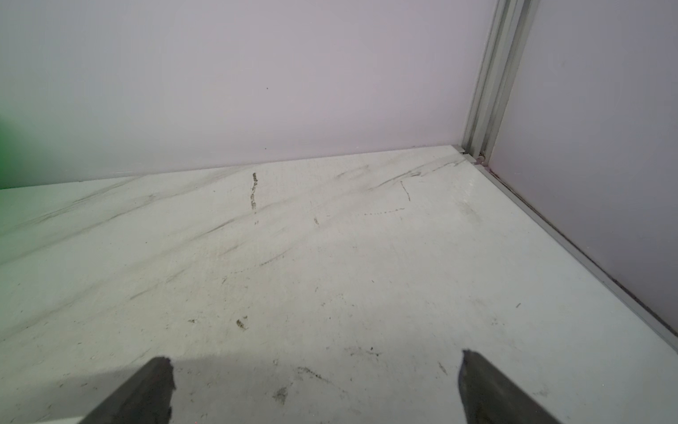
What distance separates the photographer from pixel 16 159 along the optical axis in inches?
13.09

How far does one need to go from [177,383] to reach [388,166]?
307mm

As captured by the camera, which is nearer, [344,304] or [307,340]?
[307,340]

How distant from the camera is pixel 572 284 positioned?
259 mm

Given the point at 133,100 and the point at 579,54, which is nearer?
the point at 579,54

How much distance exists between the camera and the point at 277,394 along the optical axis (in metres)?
0.179

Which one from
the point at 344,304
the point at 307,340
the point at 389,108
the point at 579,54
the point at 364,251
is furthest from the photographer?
the point at 389,108

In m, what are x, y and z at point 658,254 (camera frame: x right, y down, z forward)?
(0.259, 0.032, 0.274)

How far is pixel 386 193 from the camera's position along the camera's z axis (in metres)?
0.344

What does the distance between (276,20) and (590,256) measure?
1.327ft

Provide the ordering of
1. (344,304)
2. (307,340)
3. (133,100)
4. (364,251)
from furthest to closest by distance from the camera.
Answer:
(133,100) > (364,251) > (344,304) > (307,340)

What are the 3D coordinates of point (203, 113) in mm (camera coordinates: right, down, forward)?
(-171, -117, 359)

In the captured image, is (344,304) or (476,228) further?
(476,228)

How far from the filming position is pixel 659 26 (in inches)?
9.67

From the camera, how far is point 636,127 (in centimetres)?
27.1

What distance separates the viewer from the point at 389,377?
192 mm

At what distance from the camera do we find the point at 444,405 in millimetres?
183

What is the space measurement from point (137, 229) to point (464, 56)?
0.429 metres

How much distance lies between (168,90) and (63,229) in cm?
18.0

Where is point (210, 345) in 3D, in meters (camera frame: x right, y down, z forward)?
(-0.087, 0.083, 0.198)

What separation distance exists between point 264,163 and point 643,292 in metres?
0.405

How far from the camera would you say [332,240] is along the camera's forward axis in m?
0.283

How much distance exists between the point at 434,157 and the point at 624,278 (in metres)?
0.211
